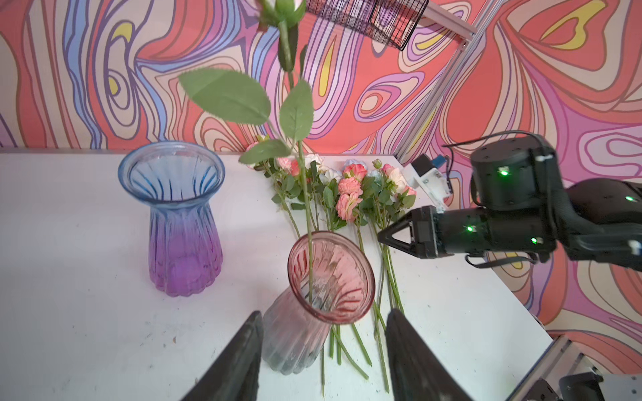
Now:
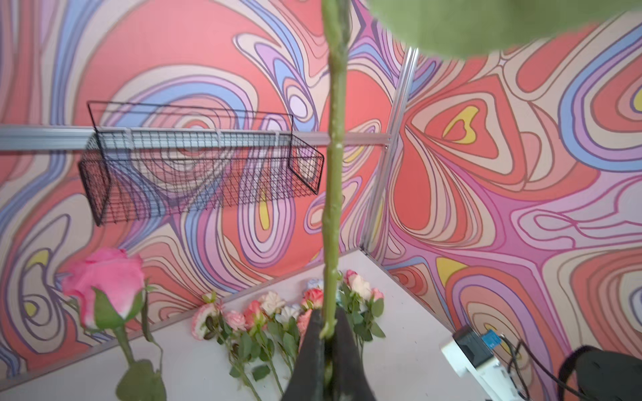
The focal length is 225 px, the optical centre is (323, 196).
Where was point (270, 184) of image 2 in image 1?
[340, 43]
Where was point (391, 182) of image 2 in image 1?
[452, 90]
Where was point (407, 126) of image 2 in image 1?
[499, 21]
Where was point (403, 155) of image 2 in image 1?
[481, 57]
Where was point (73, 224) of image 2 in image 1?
[155, 4]
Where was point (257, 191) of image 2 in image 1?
[326, 45]
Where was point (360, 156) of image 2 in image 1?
[434, 46]
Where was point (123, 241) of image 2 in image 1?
[197, 47]
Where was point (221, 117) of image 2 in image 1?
out of view
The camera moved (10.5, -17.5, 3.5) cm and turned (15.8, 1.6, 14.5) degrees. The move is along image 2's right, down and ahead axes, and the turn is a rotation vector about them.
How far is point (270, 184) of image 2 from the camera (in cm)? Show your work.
Match in image 1: (340, 43)
Lens distortion: small, but non-square pixels can throw off triangulation
Estimated depth ≈ 65.2 cm
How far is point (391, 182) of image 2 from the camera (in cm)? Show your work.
Match in image 1: (452, 90)
Lens distortion: small, but non-square pixels can throw off triangulation
Estimated depth ≈ 86.8 cm
